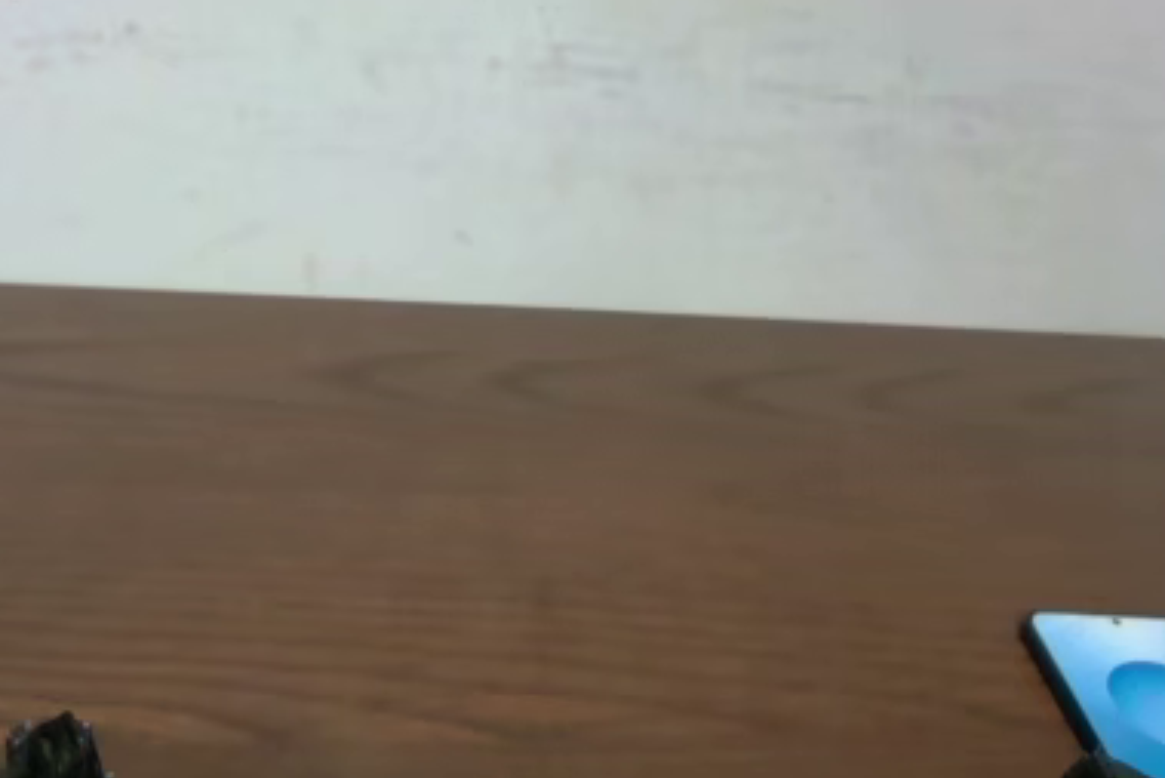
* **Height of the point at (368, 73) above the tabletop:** 13.3 centimeters
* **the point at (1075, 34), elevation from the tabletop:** 18.4 centimeters
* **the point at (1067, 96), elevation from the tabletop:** 15.0 centimeters
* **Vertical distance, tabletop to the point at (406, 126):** 10.6 centimeters
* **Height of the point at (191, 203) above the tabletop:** 5.6 centimeters
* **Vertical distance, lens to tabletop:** 25.1 centimeters
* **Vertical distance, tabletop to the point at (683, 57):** 15.3 centimeters
